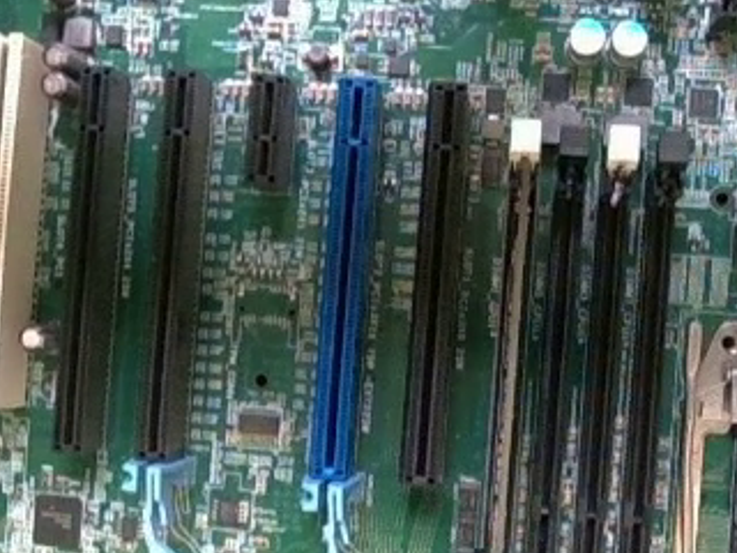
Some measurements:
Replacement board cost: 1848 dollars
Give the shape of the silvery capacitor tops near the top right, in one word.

Round

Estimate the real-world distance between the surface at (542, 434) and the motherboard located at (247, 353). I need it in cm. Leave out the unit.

7.1

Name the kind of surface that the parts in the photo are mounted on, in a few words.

A green circuit board

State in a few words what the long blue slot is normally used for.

Plugging in an expansion card

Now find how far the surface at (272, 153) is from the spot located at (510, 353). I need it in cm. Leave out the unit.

7.0

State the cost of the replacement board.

1848 dollars

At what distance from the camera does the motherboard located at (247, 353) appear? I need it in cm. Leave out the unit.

21.5

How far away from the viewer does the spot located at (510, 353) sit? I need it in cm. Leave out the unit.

20.2

